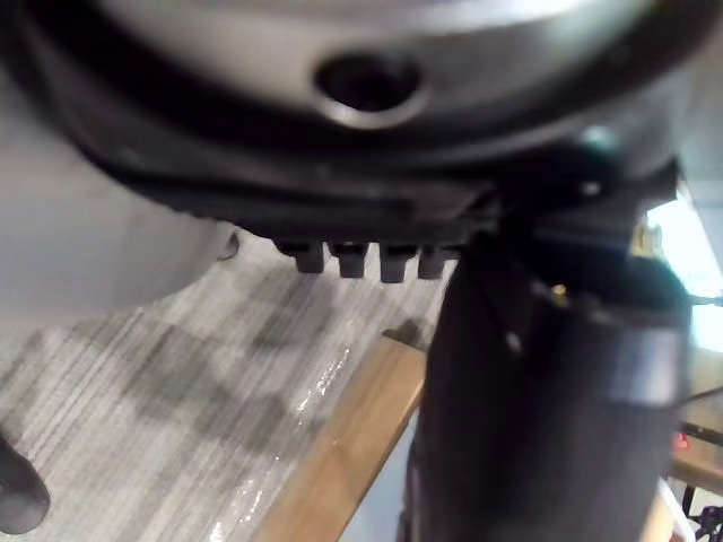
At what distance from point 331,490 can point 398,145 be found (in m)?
0.643

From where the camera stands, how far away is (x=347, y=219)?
65mm

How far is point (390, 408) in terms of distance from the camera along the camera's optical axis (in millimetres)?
585

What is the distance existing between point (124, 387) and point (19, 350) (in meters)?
0.143

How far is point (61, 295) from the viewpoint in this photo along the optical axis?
9.2 cm

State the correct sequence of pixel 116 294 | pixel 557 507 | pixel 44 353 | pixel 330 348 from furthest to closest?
1. pixel 330 348
2. pixel 44 353
3. pixel 116 294
4. pixel 557 507

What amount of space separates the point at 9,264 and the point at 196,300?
53.2cm

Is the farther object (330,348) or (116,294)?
(330,348)

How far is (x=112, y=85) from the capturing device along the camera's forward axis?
44mm

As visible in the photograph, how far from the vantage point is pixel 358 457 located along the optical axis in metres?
0.572

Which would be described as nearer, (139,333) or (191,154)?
(191,154)

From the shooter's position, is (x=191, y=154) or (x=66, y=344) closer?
(x=191, y=154)

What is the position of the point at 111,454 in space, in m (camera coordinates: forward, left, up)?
(0.540, 0.429, -0.266)

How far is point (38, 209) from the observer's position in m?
0.070

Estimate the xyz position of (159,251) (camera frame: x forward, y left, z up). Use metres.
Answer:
(0.105, 0.068, 0.012)

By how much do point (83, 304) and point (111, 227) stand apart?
0.032 m

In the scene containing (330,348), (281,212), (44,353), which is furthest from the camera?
(330,348)

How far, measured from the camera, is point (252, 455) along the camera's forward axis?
0.653 m

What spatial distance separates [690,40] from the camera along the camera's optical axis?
0.127 feet

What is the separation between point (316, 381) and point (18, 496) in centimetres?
45.3

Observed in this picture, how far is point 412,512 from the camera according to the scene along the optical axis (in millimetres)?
64

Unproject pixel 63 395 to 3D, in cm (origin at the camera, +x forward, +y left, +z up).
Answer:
(49.9, 47.0, -15.9)

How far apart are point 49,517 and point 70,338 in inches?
11.58
